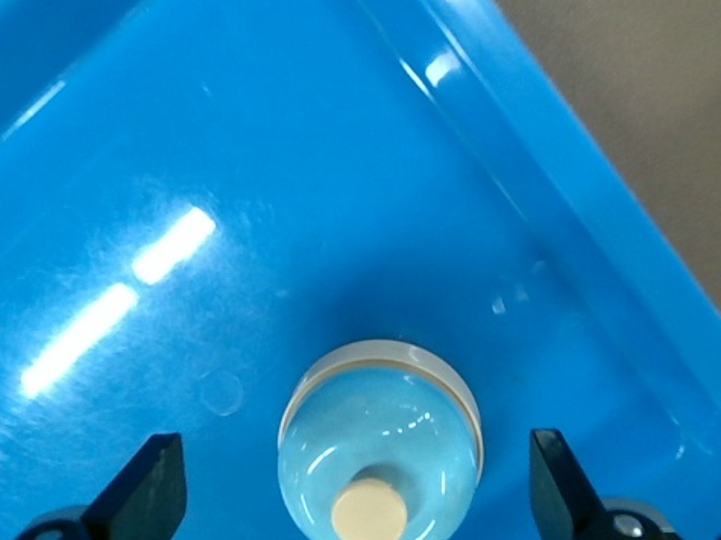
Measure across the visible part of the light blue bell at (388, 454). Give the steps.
True size ≈ 6.0 cm
Endpoints: (278, 454), (483, 454)
Size in the image = 483 − 278 = 205 px
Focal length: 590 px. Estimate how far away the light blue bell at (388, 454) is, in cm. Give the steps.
Depth = focal length × true size / size in the image = 590 × 6.0 / 205 = 17.3 cm
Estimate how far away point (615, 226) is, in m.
0.150
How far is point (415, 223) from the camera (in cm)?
18.1
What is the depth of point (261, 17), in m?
0.174
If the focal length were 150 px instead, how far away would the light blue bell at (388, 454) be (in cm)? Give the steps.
Depth = focal length × true size / size in the image = 150 × 6.0 / 205 = 4.4 cm
